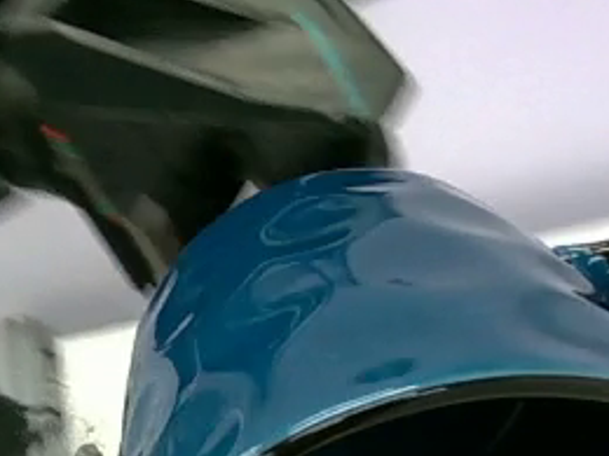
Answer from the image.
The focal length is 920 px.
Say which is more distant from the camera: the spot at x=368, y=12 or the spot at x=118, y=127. The spot at x=368, y=12.
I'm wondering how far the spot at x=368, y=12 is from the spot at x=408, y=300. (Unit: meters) Approximately 0.75 metres.
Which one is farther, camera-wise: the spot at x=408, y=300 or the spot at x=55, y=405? The spot at x=55, y=405.
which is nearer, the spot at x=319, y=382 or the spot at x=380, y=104 The spot at x=319, y=382.
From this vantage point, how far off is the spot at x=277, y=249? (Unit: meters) Approximately 0.14 metres.
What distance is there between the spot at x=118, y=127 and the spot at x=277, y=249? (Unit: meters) Approximately 0.09 metres.
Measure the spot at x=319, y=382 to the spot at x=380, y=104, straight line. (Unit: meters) Approximately 0.07 metres.
